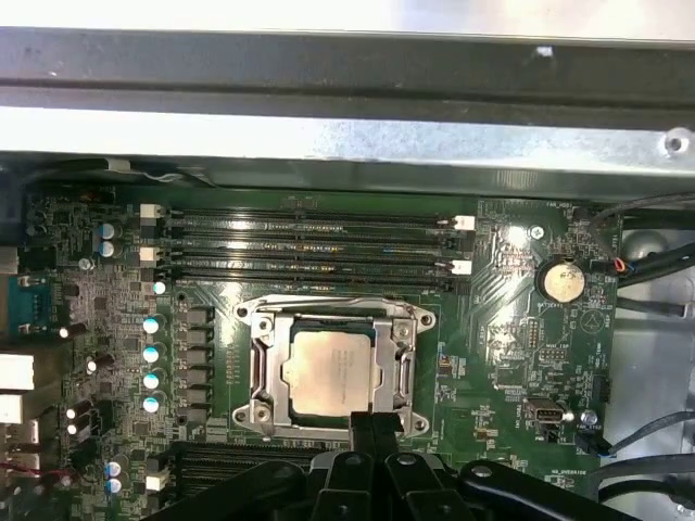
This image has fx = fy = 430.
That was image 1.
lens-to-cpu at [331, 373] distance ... 217 millimetres
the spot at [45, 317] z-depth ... 224 millimetres
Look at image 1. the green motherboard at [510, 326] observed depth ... 221 millimetres
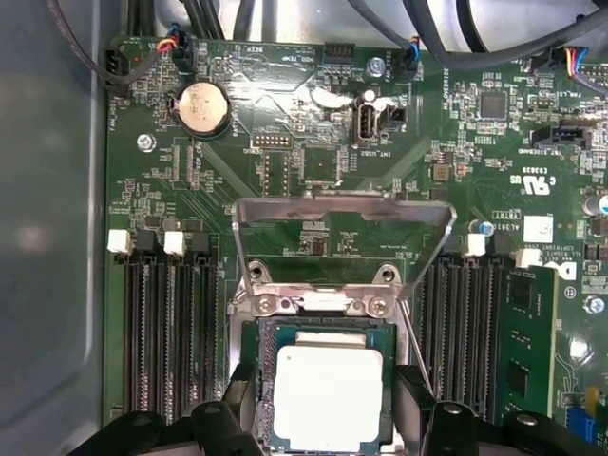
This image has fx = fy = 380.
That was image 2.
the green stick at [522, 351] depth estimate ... 145 millimetres
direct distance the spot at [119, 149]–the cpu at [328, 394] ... 132 millimetres
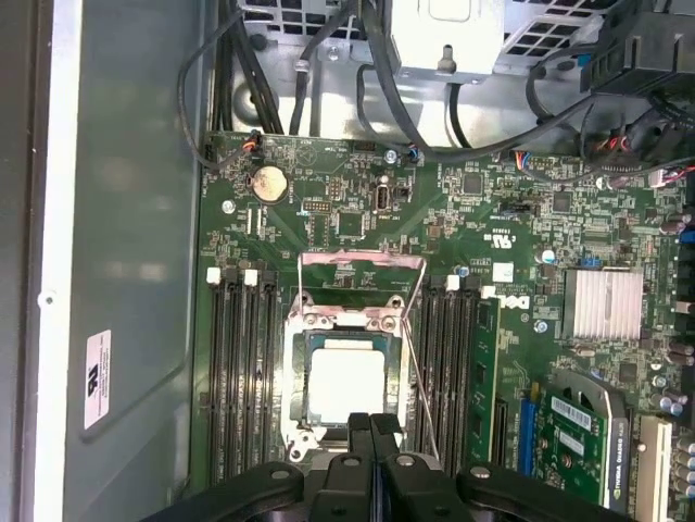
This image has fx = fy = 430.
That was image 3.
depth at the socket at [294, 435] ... 259 millimetres
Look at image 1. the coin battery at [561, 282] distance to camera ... 213 millimetres
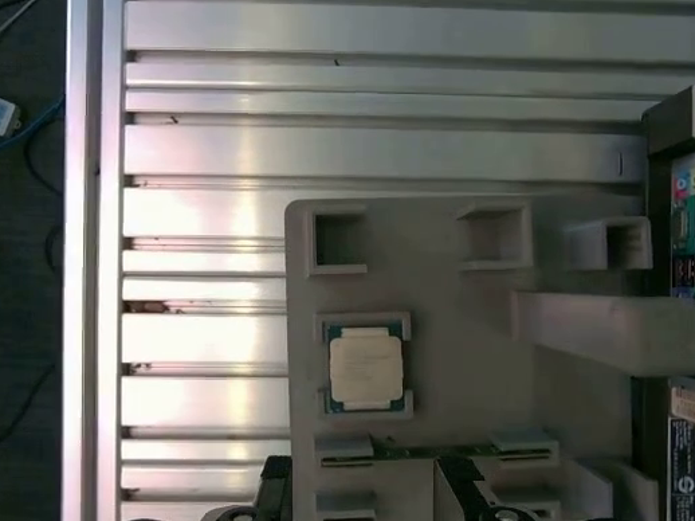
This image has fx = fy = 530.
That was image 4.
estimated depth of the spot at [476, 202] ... 301 millimetres
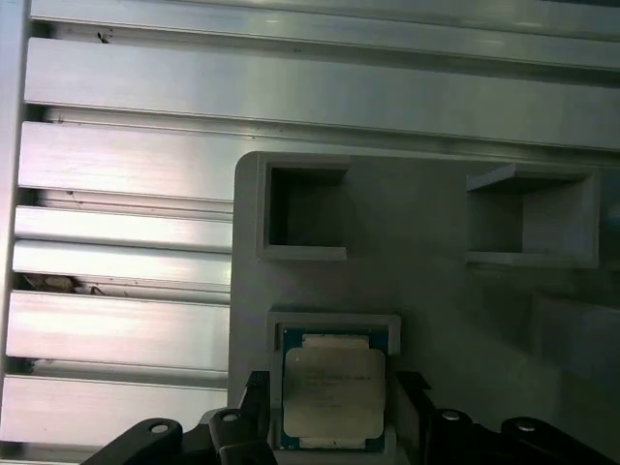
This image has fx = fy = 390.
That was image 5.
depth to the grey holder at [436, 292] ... 177 millimetres
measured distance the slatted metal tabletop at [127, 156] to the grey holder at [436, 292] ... 158 millimetres
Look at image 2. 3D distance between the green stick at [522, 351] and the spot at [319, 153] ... 113 millimetres
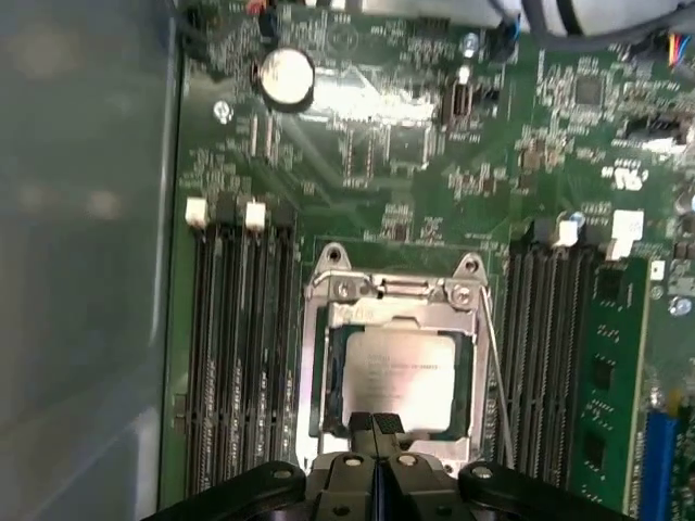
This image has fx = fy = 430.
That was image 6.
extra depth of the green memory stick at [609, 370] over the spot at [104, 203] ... 43 millimetres
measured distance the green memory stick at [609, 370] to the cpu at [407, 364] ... 75 millimetres
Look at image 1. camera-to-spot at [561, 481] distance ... 228 millimetres
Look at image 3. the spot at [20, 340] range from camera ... 104 millimetres
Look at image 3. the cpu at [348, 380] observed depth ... 254 millimetres
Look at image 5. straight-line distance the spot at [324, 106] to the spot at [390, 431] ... 150 millimetres
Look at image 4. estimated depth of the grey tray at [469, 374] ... 334 millimetres
